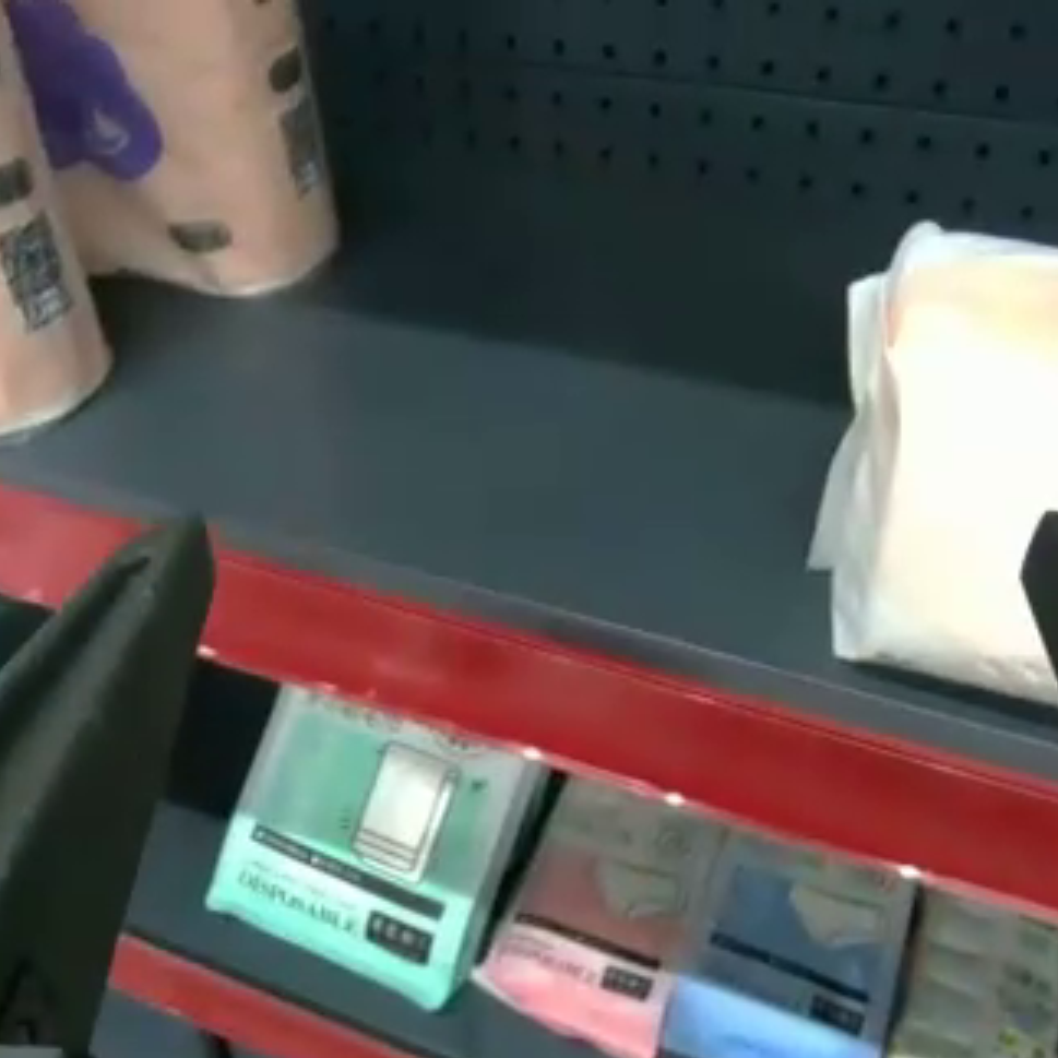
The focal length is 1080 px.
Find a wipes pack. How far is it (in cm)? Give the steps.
Location: (384, 804)
Edge pixels: (244, 794), (492, 889)
Size in pixels = √((492 - 244)² + (889 - 794)²) = 266 px
Real size ≈ 17.9 cm
Depth = focal length × real size / size in pixels = 1080 × 17.9 / 266 = 72.7 cm
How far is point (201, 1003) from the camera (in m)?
0.711
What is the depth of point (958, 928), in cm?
65.6
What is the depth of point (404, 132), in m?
0.565
